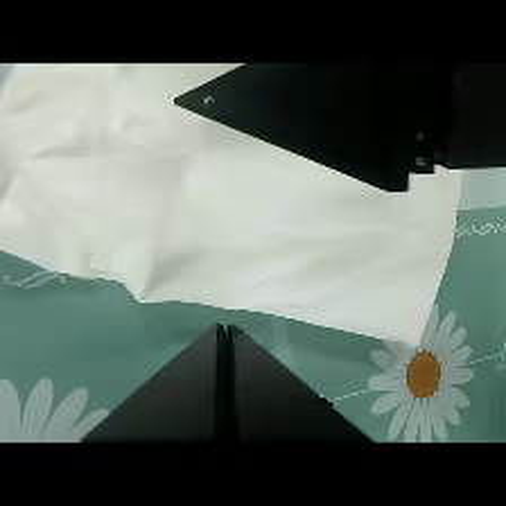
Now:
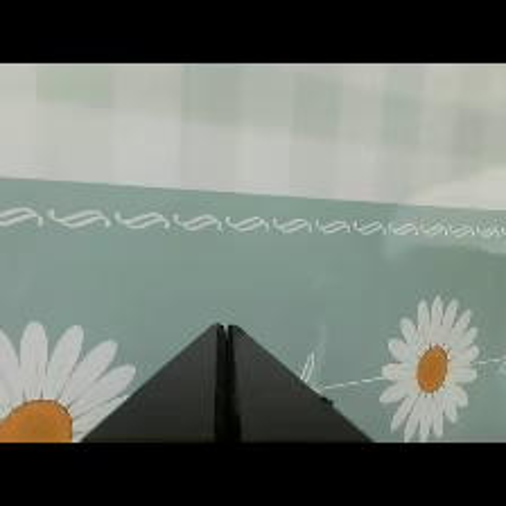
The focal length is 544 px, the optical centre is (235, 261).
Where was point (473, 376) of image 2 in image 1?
[470, 375]
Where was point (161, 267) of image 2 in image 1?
[122, 312]
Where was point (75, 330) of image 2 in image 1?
[45, 383]
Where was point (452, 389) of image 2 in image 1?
[450, 392]
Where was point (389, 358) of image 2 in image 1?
[375, 369]
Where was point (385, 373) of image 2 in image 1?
[373, 385]
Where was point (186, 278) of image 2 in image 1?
[149, 319]
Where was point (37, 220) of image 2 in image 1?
out of view
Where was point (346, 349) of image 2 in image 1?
[326, 365]
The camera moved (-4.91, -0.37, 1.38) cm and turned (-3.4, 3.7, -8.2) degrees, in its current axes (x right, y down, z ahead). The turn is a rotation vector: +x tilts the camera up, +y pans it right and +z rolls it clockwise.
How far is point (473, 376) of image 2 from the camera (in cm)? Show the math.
In image 1: (470, 375)
Lens distortion: small
Corrected for the turn = (470, 375) rotated by (3.4, -3.7, 8.2) degrees = (411, 368)
Disparity in x = 411 - 473 = -62 px
Pixels from centre = 411 - 235 = 176 px
Depth = (focal length * move right - pixels from centre * move ahead) / disparity = (544 * (-4.91) - 176 * 1.38) / (-62) = (-2671.04 - 242.88) / (-62) = -2913.92 / (-62) = 47.0 cm
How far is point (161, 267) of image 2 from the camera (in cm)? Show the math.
In image 1: (122, 312)
Lens distortion: small
Corrected for the turn = (122, 312) rotated by (3.4, -3.7, 8.2) degrees = (81, 261)
Disparity in x = 81 - 161 = -80 px
Pixels from centre = 81 - 235 = -154 px
Depth = (focal length * move right - pixels from centre * move ahead) / disparity = (544 * (-4.91) - (-154) * 1.38) / (-80) = (-2671.04 - (-212.52)) / (-80) = -2458.52 / (-80) = 30.7 cm
